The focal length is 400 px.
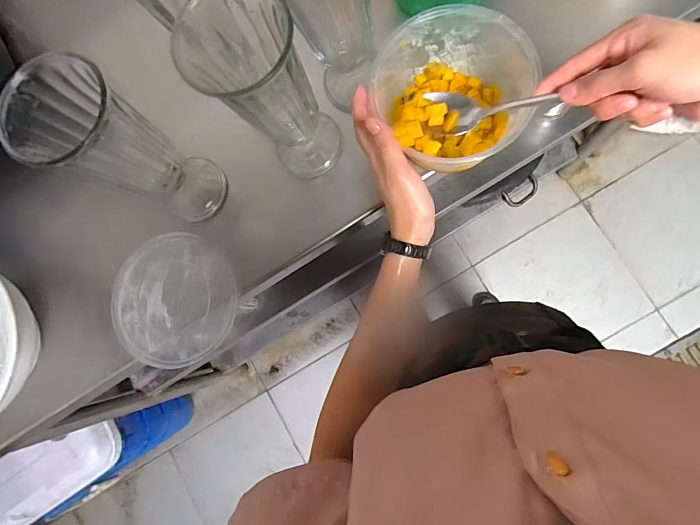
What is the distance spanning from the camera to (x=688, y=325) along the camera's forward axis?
44.97 inches

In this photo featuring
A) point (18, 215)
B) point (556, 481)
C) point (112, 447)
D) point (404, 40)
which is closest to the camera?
point (556, 481)

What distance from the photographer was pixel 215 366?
117.0 cm

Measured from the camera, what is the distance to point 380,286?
0.353m

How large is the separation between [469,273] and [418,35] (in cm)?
97.8

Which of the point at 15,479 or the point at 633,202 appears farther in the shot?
the point at 633,202

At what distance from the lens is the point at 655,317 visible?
1153 millimetres

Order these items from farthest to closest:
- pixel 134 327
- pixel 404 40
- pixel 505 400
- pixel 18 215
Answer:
1. pixel 18 215
2. pixel 134 327
3. pixel 404 40
4. pixel 505 400

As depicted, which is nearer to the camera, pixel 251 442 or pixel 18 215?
pixel 18 215

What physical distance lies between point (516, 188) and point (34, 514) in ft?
4.753

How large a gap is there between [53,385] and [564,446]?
58.3 centimetres

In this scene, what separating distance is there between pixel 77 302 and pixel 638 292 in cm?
137.6

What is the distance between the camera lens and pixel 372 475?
21.9cm

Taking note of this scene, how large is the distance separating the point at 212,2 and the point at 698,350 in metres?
1.500

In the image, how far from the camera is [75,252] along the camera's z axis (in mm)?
536

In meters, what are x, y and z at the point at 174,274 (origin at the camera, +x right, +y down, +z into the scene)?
(-0.199, 0.014, 0.466)

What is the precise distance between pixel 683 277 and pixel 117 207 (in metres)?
1.459

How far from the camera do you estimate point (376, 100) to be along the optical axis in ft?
1.192

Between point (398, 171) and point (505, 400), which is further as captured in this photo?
point (398, 171)

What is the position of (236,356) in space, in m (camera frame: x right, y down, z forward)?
(-0.346, 0.291, 1.247)

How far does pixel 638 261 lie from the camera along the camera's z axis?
117.7 centimetres

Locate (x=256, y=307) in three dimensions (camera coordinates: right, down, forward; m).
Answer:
(-0.198, 0.096, 0.867)

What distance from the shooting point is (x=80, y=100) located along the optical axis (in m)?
0.342
